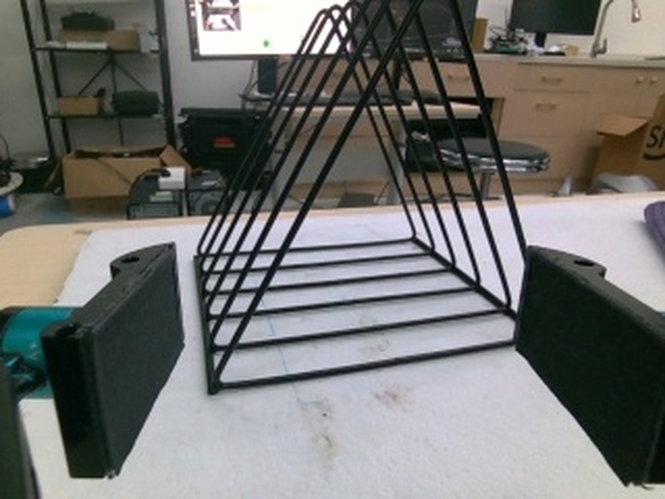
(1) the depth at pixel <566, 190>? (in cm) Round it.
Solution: 268 centimeters
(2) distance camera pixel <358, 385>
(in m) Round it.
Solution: 0.23 meters
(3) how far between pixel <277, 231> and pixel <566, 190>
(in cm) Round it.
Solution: 268 centimeters
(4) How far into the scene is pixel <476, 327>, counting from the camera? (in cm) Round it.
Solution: 28 centimeters
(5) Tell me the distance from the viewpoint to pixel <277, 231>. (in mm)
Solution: 414 millimeters
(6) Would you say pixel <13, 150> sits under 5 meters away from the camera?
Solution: yes
